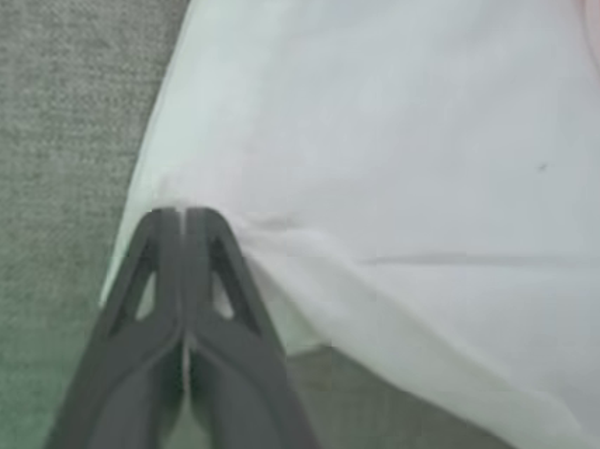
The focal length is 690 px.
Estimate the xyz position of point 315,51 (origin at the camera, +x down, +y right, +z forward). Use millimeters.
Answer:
(-28, 3, 111)

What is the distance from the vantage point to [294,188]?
11.0cm

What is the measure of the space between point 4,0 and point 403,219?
0.237 ft

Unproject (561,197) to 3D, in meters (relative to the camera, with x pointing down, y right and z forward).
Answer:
(-0.005, 0.044, 0.127)

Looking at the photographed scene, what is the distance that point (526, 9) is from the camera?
0.417ft

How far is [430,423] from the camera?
0.414ft

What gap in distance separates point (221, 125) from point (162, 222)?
0.073 ft

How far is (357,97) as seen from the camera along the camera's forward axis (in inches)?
4.49

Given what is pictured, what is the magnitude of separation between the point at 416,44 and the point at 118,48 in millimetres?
50

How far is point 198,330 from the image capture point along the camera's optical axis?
0.251 feet

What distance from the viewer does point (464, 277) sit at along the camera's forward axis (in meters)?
0.118

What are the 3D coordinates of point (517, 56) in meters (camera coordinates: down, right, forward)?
(-0.030, 0.039, 0.126)

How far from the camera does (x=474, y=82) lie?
12.3 centimetres

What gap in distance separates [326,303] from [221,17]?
4.7cm

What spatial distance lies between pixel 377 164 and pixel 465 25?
0.100ft

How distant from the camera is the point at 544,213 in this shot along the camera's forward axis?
0.411 ft

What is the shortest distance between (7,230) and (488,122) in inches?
3.21

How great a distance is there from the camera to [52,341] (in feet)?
0.330
